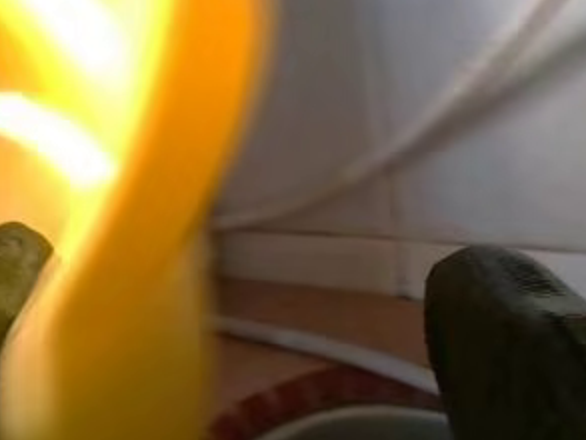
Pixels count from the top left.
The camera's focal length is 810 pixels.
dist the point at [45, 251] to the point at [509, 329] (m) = 0.05
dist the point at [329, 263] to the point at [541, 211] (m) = 0.12
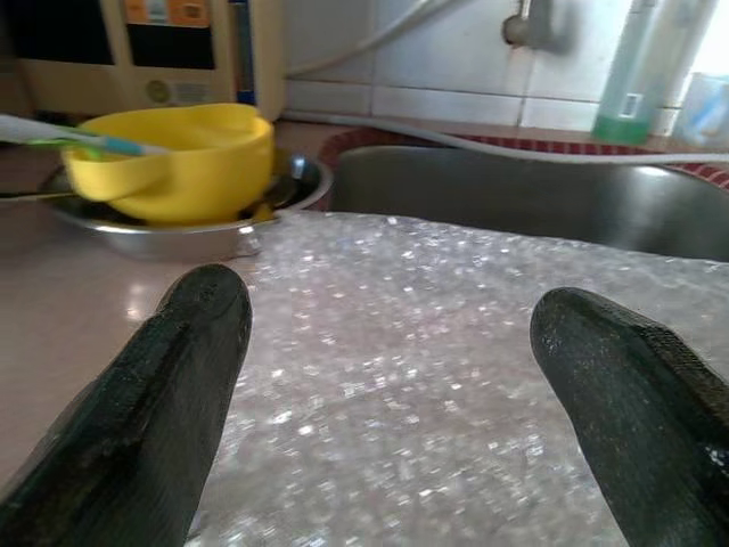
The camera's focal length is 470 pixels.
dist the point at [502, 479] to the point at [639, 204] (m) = 0.50
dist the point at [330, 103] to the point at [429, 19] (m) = 0.15
